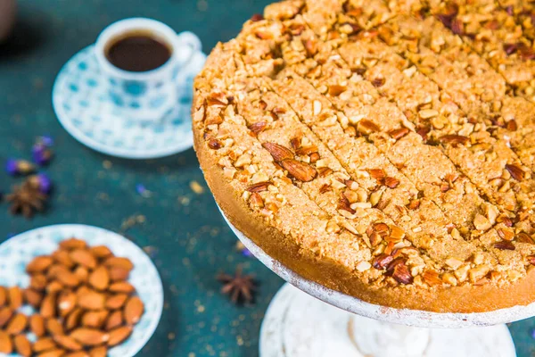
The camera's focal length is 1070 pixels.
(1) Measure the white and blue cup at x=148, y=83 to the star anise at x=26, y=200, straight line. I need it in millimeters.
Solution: From the white and blue cup at x=148, y=83 to the star anise at x=26, y=200 it is 125 millimeters.
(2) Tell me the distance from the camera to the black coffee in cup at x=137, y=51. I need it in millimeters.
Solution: The camera's distance to the black coffee in cup at x=137, y=51 comes out to 822 millimeters.
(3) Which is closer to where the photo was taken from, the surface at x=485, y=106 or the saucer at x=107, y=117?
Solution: Comparing the surface at x=485, y=106 with the saucer at x=107, y=117, the nearer to the camera is the surface at x=485, y=106.
